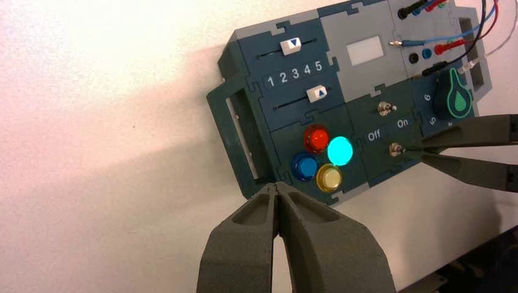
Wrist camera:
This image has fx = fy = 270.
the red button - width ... 0.028 m
